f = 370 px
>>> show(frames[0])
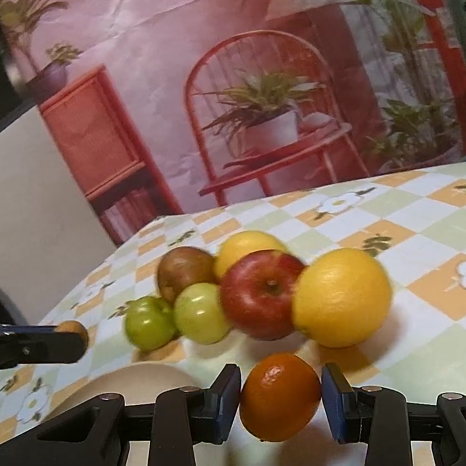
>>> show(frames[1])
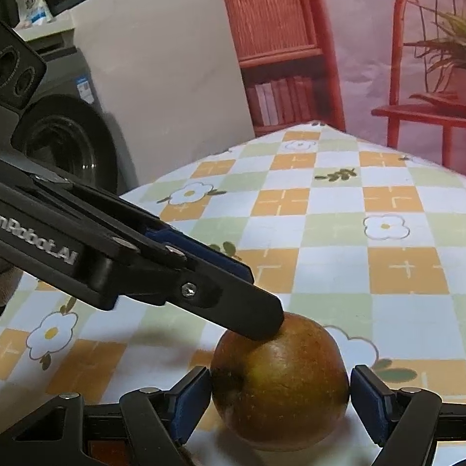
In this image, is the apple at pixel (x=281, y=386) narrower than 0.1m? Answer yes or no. Yes.
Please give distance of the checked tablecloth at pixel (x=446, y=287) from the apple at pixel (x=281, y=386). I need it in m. Best guess: 0.165m.
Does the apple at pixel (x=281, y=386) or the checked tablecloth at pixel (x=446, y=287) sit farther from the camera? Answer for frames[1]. I think the checked tablecloth.
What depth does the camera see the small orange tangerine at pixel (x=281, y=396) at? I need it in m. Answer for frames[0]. I'd estimate 0.131m.
